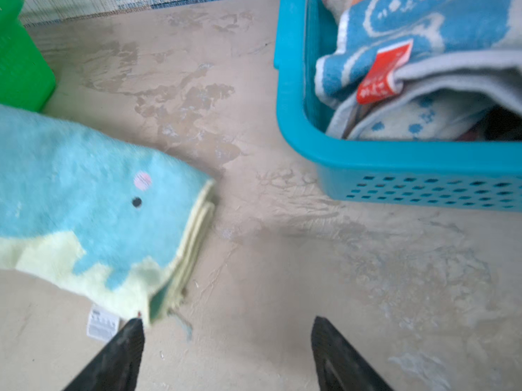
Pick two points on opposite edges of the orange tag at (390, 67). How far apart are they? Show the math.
Real span: about 3.5 cm
Edge pixels: (371, 103), (405, 40)
Span in pixels = sqrt((405 - 371)^2 + (103 - 40)^2) = 72 px
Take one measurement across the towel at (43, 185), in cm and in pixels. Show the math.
Real span: about 11.8 cm
Edge pixels: (21, 270), (60, 120)
Span in pixels = sqrt((60 - 21)^2 + (270 - 120)^2) = 155 px
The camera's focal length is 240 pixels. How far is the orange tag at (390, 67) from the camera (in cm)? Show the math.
Depth = focal length * real span / span in pixels = 240 * 3.5 / 72 = 11.7 cm
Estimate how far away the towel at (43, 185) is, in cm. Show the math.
Depth = focal length * real span / span in pixels = 240 * 11.8 / 155 = 18.3 cm
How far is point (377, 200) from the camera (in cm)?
18.5
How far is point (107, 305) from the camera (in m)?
0.181
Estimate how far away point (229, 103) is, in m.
0.272
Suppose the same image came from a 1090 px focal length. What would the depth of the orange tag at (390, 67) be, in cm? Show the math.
Depth = focal length * real span / span in pixels = 1090 * 3.5 / 72 = 53.0 cm
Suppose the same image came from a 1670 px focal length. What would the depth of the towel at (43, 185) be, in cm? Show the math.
Depth = focal length * real span / span in pixels = 1670 * 11.8 / 155 = 127.1 cm
